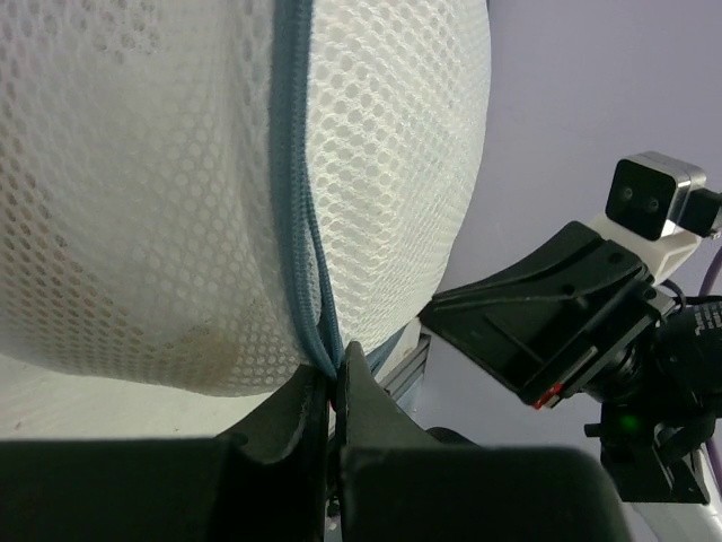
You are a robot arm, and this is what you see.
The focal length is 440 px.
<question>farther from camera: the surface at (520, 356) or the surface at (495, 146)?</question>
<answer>The surface at (495, 146)</answer>
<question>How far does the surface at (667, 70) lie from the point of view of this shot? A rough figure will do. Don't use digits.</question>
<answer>Five hundred ninety millimetres</answer>
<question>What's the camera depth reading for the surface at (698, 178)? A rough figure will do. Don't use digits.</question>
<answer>Two hundred thirty-nine millimetres</answer>
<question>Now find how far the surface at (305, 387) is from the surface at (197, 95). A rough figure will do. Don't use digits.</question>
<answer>Sixty-five millimetres</answer>
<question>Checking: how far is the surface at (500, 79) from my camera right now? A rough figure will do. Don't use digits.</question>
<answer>Six hundred seventy-three millimetres</answer>
